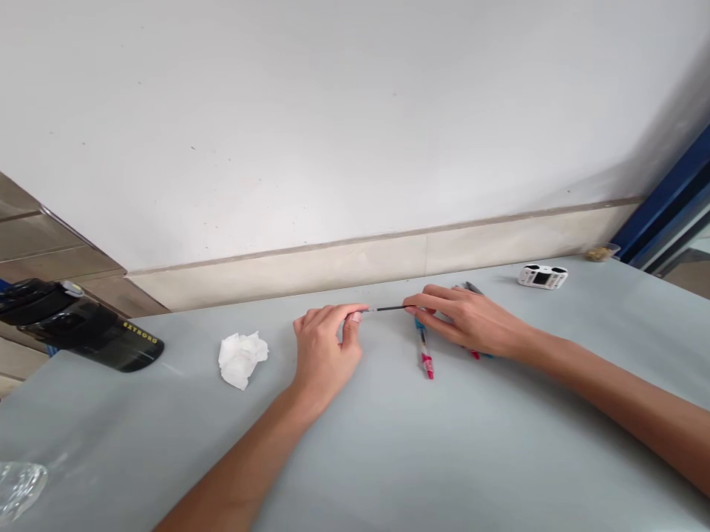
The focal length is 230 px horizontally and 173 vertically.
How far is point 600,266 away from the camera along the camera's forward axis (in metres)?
0.466

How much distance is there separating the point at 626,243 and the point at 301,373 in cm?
60.9

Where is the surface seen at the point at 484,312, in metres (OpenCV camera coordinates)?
(0.146, 0.071, 0.287)

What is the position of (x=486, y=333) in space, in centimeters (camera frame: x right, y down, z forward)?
(14.6, 10.1, 28.2)

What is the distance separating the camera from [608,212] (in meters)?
0.438

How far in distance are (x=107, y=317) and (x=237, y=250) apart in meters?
0.231

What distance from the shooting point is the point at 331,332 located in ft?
0.921

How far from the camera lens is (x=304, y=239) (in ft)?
1.385

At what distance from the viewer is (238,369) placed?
0.321m

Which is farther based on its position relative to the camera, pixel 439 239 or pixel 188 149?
pixel 439 239

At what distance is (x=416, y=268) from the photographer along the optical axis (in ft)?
1.595

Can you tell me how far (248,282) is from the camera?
48.1 cm

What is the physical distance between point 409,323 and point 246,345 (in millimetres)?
261

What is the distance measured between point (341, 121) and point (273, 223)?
21.5cm

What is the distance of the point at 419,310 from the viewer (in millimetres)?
329

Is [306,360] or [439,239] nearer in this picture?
[306,360]

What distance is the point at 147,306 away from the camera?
77.5 cm

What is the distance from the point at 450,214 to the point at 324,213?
0.701 ft

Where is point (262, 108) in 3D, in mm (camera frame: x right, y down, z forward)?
(-118, -267, 286)

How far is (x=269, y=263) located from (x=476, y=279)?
38.9 centimetres
